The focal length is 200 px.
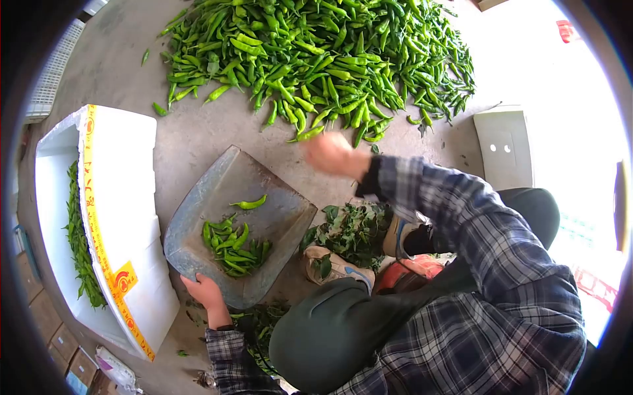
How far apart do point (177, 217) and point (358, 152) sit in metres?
0.415

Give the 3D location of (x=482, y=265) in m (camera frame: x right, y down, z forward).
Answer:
(0.179, 0.065, 0.162)

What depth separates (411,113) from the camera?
20.39 inches

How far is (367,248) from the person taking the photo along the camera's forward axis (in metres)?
0.565

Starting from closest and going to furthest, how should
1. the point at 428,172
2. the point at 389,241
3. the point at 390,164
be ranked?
the point at 428,172 → the point at 390,164 → the point at 389,241

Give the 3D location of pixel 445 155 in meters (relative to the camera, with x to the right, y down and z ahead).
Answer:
(0.421, -0.170, 0.574)

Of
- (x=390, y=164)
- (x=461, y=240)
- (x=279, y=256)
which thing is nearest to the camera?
(x=461, y=240)

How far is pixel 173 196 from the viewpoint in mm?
456

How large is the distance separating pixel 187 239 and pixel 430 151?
0.771m

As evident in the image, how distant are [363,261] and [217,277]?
415mm

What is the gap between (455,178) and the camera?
24.1cm

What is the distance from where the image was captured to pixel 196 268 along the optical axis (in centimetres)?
42.9

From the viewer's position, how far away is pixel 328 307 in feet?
0.677

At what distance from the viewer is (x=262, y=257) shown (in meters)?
0.518

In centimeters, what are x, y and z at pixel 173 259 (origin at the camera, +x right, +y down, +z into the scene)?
(-35.3, 12.9, 38.2)

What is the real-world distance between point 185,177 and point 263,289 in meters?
0.354

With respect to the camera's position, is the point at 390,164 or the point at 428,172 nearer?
the point at 428,172

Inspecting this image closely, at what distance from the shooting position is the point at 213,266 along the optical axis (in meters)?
0.495

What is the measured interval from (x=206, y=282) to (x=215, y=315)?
7.6cm

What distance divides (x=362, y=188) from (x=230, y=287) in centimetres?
42.2

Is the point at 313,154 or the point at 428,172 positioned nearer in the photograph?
the point at 428,172

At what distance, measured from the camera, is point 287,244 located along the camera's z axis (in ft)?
1.616
